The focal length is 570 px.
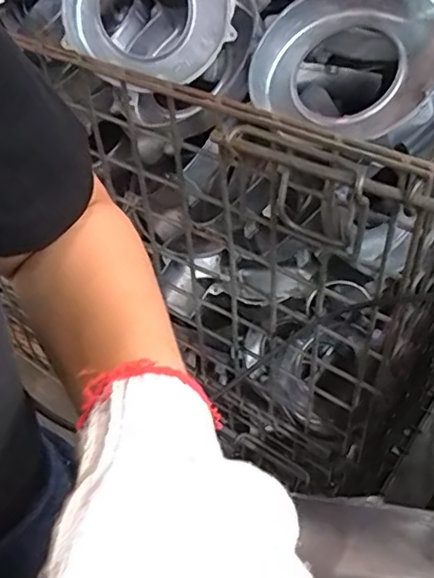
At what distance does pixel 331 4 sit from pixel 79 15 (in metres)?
0.23

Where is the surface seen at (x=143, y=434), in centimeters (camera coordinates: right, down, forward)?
(-2.4, 4.8, 19.2)

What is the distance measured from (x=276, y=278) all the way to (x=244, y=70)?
19.6 centimetres

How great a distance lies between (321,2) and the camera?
45.3 centimetres

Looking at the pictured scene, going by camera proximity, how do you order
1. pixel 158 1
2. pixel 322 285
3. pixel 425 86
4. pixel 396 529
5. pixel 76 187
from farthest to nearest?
pixel 158 1 → pixel 322 285 → pixel 425 86 → pixel 76 187 → pixel 396 529

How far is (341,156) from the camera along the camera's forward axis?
0.39m

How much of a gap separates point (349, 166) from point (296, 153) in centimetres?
4.4

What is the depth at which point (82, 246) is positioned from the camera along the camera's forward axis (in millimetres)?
291

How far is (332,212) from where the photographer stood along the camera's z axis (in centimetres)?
44.2

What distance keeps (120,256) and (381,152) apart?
19.1 centimetres

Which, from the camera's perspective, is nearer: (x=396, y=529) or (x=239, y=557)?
(x=239, y=557)

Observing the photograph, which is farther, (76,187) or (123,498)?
(76,187)

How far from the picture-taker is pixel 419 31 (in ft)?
1.44

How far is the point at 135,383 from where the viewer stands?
0.685ft

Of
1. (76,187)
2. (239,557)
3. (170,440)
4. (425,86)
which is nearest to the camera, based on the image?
(239,557)

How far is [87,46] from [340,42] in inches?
9.08

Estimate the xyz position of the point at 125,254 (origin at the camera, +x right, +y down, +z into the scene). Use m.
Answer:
(-0.047, -0.018, 0.299)

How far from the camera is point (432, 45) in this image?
1.385 feet

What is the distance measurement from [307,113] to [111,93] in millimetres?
200

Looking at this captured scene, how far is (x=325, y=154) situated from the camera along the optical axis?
0.40m

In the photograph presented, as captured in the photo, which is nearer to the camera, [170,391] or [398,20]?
[170,391]

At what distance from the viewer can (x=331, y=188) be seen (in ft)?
1.38

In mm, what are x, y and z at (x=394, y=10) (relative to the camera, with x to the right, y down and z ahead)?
(136, -214, 426)
